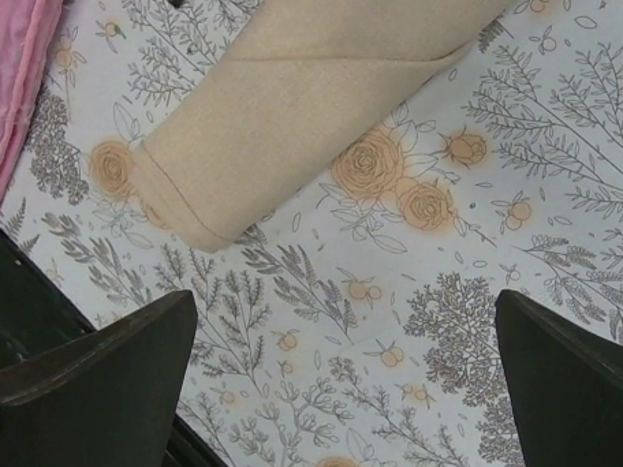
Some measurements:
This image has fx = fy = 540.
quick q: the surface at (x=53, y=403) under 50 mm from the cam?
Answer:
No
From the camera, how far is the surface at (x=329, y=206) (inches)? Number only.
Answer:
12.5
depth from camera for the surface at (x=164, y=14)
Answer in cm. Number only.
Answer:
32.3
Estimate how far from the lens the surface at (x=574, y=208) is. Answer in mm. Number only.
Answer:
272
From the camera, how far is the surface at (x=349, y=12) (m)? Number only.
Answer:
0.262
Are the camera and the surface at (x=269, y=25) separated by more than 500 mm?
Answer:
No
